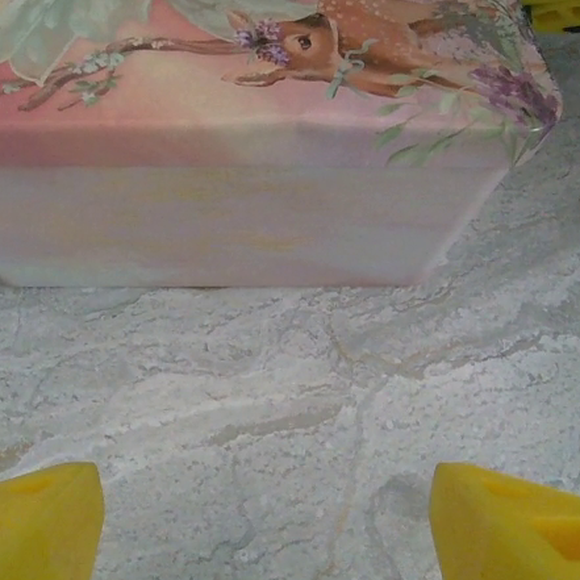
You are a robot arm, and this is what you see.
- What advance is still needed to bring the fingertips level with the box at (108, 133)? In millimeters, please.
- 57 millimeters
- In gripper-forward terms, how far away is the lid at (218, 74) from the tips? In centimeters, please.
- 6.9 centimeters
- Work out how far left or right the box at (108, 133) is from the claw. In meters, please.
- Left by 0.037 meters
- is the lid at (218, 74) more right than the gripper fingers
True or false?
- False
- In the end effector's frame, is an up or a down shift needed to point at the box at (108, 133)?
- Up
